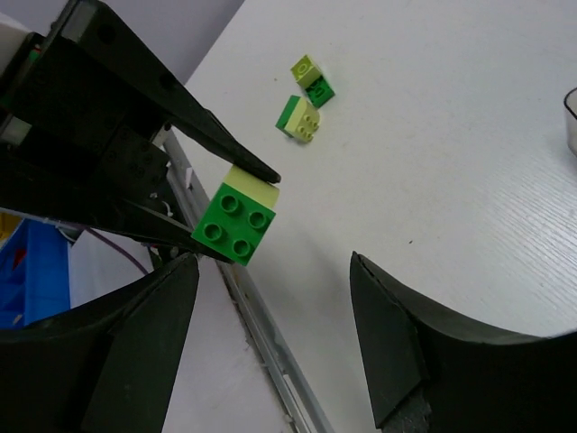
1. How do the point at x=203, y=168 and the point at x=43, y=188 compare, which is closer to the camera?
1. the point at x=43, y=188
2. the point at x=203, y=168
1. the point at x=43, y=188
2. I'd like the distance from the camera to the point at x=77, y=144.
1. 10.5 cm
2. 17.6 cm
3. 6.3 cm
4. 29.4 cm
2. 17.6 cm
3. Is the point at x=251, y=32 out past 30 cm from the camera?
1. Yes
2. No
1. Yes
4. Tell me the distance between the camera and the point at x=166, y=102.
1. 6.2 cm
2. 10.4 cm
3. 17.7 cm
3. 17.7 cm
